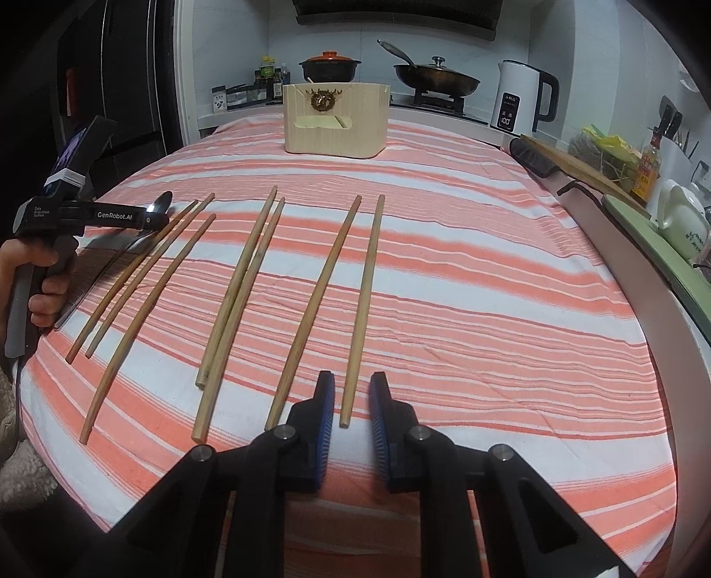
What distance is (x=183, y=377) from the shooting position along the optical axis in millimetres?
121

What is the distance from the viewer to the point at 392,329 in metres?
0.151

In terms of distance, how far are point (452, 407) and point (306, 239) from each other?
16.2 cm

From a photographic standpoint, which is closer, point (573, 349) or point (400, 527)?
point (400, 527)

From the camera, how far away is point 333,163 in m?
0.358

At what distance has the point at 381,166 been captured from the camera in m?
0.349

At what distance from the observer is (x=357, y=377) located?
12.9cm

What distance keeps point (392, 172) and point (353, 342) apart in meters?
0.275

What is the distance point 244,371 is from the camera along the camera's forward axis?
128 mm

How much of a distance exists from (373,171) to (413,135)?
13.17 inches

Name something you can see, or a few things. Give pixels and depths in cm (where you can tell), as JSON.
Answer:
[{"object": "spoon", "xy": [161, 206], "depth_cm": 23.4}, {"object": "clay pot", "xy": [330, 64]}, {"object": "beige utensil holder", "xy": [335, 120], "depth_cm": 34.5}, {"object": "cutting board", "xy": [577, 165]}, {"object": "white kettle", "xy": [524, 98]}, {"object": "wok", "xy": [436, 79], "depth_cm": 64.0}]

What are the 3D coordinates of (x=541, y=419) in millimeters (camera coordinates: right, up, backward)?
(99, -58, -108)

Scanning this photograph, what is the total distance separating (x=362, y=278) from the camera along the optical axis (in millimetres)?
180

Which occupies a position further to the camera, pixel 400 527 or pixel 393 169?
pixel 393 169

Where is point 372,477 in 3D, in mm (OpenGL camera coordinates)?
(9, -68, -93)

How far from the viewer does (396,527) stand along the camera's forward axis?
0.255 feet

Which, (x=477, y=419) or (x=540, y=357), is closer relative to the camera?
(x=477, y=419)

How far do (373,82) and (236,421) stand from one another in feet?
4.674
